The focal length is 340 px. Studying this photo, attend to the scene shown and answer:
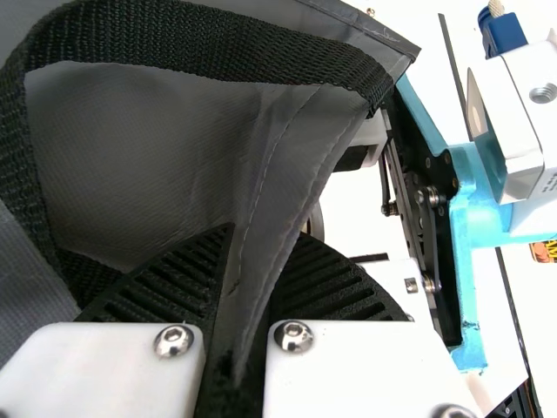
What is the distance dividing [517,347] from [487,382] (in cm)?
9.5

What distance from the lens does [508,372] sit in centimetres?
50.5

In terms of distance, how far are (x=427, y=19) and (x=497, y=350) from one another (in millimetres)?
508

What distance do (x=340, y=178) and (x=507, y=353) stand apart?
39.6 centimetres

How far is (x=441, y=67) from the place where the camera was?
1.693ft

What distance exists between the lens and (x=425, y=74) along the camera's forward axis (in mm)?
493

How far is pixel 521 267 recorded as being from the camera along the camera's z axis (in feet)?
1.84

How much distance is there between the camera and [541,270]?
1.940ft

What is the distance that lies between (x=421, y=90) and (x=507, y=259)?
0.31 metres

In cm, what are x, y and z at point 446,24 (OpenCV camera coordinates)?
(26.9, -28.6, 53.7)

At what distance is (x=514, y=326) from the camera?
530 mm

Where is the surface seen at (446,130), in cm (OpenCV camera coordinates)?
(25.0, -10.9, 50.0)

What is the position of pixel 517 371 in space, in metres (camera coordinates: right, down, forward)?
(0.367, 0.258, 0.517)

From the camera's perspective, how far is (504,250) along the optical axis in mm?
539

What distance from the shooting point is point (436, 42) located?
0.52 metres

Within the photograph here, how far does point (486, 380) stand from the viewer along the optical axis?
477mm
